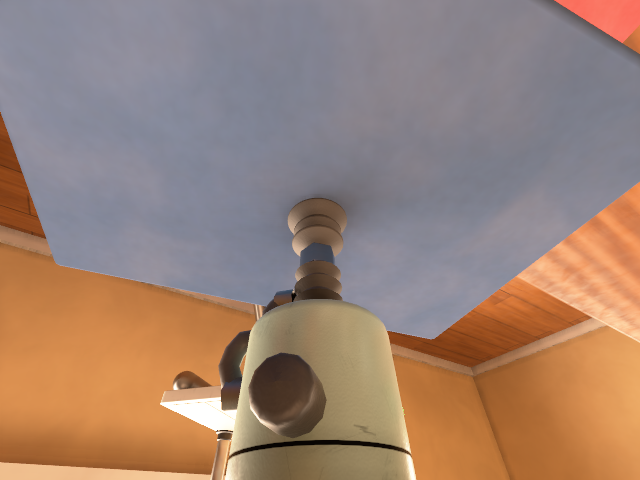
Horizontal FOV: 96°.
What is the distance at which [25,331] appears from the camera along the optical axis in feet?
4.45

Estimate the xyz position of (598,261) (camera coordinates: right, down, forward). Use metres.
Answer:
(0.612, 0.047, 0.635)

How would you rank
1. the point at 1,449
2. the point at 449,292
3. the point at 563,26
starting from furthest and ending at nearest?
the point at 1,449, the point at 449,292, the point at 563,26

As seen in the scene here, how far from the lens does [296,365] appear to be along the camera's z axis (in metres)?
0.05

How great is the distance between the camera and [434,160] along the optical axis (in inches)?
4.06

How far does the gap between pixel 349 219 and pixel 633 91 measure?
0.317 ft

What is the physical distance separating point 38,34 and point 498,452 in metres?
3.46

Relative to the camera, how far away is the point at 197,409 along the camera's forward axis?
63.8 centimetres

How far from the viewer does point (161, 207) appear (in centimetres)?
11.6

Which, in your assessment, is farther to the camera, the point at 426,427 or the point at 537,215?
the point at 426,427

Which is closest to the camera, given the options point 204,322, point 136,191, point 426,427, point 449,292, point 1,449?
point 136,191

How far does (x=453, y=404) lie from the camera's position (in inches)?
100.74

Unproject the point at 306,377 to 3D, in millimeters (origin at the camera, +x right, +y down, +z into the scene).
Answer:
(-2, 23, 49)

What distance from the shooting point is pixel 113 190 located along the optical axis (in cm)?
11.0

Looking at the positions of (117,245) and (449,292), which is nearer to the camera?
(117,245)

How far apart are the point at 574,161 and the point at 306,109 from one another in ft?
0.32

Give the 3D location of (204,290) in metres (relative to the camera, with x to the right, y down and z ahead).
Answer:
(-0.061, 0.027, 0.154)

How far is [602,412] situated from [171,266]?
308.5 centimetres

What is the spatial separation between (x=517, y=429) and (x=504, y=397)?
0.813 ft

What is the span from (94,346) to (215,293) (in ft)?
5.81

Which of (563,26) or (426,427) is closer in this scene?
(563,26)

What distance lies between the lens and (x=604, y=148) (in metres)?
0.10

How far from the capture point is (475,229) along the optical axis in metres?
0.13
